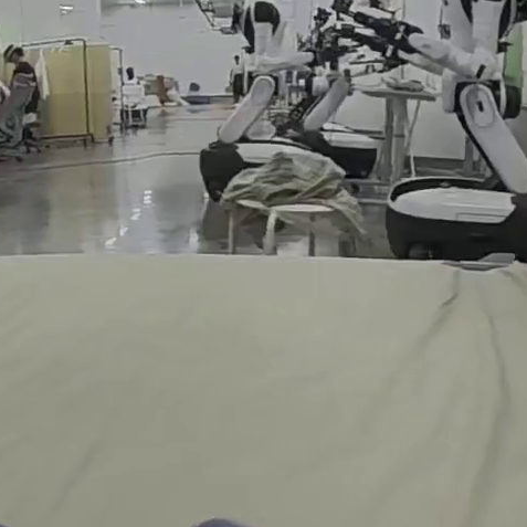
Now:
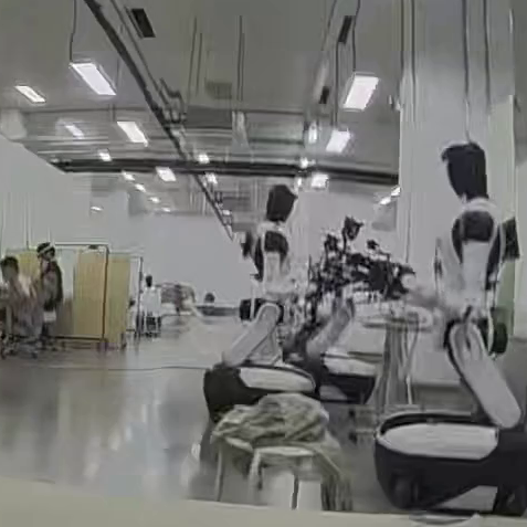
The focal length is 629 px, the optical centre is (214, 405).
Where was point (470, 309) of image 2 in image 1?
[482, 70]
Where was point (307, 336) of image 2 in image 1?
[303, 112]
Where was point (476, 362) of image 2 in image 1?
[489, 126]
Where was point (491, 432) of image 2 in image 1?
[506, 197]
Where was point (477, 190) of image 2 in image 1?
out of view
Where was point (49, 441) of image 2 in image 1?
[42, 240]
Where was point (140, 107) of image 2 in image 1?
out of view
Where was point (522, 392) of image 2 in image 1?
out of view
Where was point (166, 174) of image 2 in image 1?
out of view
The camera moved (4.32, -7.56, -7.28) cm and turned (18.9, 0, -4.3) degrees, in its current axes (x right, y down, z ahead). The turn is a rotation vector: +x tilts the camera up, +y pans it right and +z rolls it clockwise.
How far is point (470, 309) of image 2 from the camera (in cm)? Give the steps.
Match in image 1: (482, 70)
Lens distortion: too large to triangulate
Depth ≈ 237.2 cm
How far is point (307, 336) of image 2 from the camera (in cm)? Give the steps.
Match in image 1: (303, 112)
Lens distortion: too large to triangulate
Depth ≈ 547.8 cm
